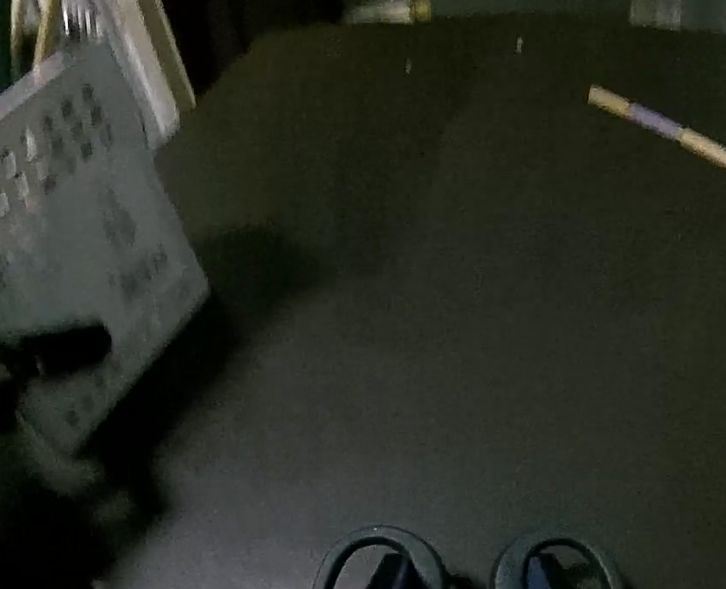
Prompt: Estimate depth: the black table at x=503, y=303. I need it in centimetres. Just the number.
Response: 26.4

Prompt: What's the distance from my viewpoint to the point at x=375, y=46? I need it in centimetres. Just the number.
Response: 49.3

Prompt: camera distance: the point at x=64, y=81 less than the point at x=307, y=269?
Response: yep

